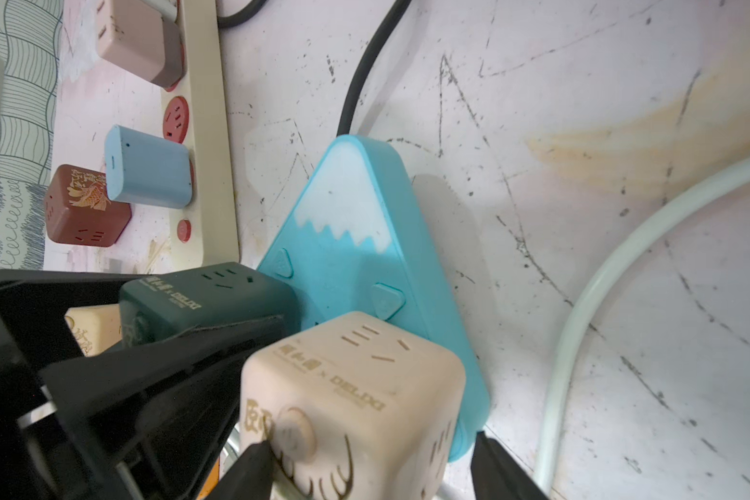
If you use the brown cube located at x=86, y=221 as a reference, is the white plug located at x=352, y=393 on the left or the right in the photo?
Right.
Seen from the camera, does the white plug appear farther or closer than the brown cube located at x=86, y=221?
Closer.
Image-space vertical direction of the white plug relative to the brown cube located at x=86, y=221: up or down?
Down.
